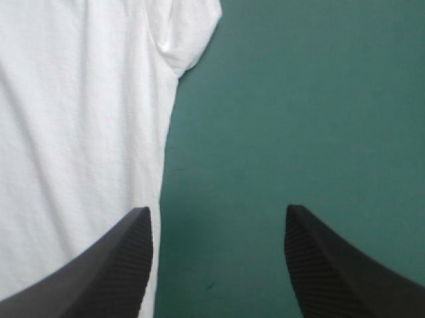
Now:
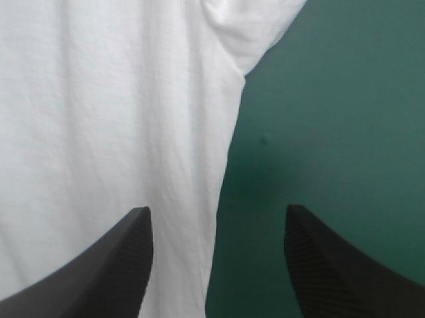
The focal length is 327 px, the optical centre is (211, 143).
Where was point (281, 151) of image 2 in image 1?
[198, 115]
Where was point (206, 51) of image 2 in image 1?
[157, 65]
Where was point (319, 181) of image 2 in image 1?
[219, 131]
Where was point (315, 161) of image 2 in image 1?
[216, 121]
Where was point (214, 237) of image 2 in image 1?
[163, 162]
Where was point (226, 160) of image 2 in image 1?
[169, 120]
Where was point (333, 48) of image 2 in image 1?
[220, 67]
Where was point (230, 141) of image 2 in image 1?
[171, 110]
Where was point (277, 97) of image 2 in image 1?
[195, 88]
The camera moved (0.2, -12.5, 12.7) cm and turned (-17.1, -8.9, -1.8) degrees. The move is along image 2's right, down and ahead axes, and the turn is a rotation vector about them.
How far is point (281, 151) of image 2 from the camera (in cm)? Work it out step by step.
In image 1: (198, 115)
Lens distortion: small
Without the rotation = (198, 115) rotated by (17.1, 8.9, 1.8) degrees = (253, 11)
Disparity in y = 11 − 151 = -140 px
Pixels from centre = 11 − 143 = -132 px
Depth = (focal length × move down − pixels from centre × move ahead) ÷ disparity = (327 × (-12.5) − (-132) × 12.7) ÷ (-140) = (-4087.5 − (-1676.4)) ÷ (-140) = -2411.1 ÷ (-140) = 17.2 cm
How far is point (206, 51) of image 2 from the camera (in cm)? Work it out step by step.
In image 1: (157, 65)
Lens distortion: small
Without the rotation = (157, 65) rotated by (17.1, 8.9, 1.8) degrees = (209, -49)
Disparity in y = -49 − 51 = -100 px
Pixels from centre = -49 − 143 = -192 px
Depth = (focal length × move down − pixels from centre × move ahead) ÷ disparity = (327 × (-12.5) − (-192) × 12.7) ÷ (-100) = (-4087.5 − (-2438.4)) ÷ (-100) = -1649.1 ÷ (-100) = 16.5 cm
